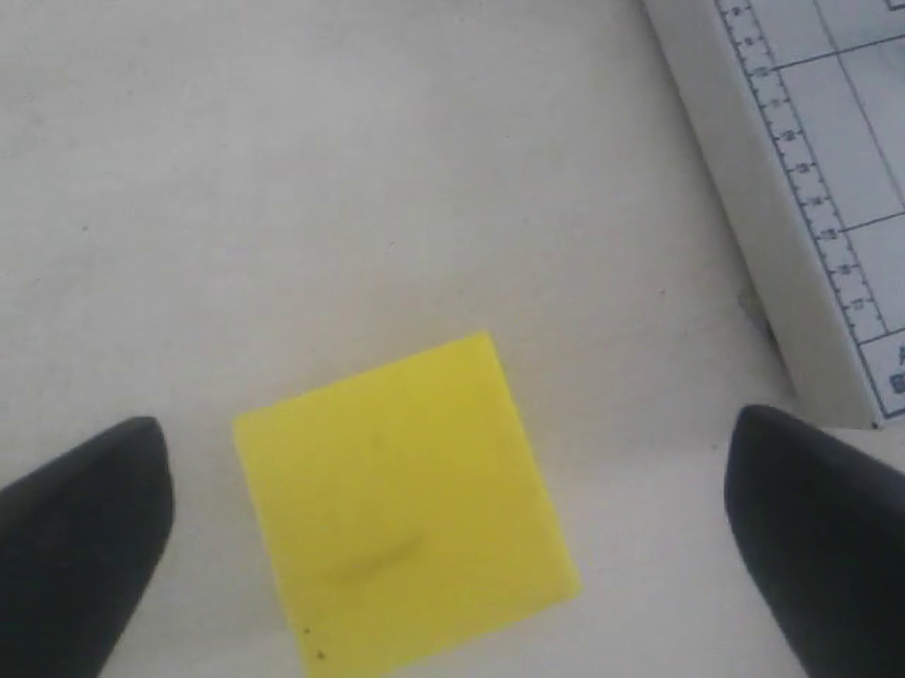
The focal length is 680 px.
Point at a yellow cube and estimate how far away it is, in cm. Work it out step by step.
Position in the image: (406, 516)
Endpoints: (353, 378), (451, 646)
Size in the image = sqrt((451 - 353)^2 + (646 - 378)^2) = 285 px
Physical size: about 5.9 cm
Distance = focal length * physical size / size in the image = 680 * 5.9 / 285 = 14.1 cm
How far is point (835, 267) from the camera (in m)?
0.190
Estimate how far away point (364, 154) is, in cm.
22.2
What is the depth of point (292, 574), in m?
0.143
